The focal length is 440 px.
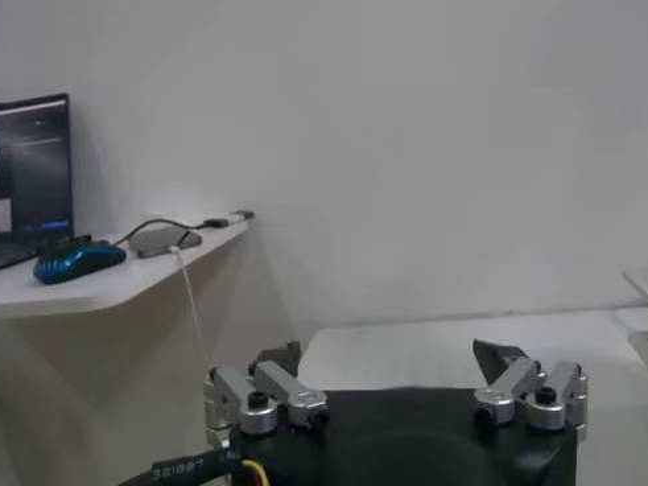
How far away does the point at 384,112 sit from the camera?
0.667 metres

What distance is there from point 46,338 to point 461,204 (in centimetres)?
89.6

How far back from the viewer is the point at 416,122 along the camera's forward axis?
2.158ft

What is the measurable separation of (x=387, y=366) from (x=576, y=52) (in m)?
0.517

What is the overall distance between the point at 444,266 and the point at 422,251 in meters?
0.043

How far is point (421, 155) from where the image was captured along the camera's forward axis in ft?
2.196

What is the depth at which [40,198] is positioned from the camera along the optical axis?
0.811 metres

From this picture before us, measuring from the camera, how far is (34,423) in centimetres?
104.9

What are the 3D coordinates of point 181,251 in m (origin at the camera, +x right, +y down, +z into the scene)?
(-0.186, 0.011, 0.593)

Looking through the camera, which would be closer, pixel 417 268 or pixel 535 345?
pixel 535 345

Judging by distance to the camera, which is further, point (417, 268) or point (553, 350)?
point (417, 268)

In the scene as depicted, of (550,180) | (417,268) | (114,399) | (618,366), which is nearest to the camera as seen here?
(618,366)

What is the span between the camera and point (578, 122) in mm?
596

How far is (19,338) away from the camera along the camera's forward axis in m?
0.990

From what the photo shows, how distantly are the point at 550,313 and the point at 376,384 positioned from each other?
0.320 meters

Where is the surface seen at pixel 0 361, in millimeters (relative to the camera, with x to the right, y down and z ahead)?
(-711, 261, 1021)

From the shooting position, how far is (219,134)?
0.751 meters

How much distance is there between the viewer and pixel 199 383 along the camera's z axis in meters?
0.899

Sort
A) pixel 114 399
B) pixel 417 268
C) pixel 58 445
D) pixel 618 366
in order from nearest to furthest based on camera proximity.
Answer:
pixel 618 366 → pixel 417 268 → pixel 114 399 → pixel 58 445

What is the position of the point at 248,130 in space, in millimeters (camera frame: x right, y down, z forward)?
(-122, -187, 734)

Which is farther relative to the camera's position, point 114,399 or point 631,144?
point 114,399

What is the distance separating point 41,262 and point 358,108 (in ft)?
1.537

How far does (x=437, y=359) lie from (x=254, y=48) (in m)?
0.552
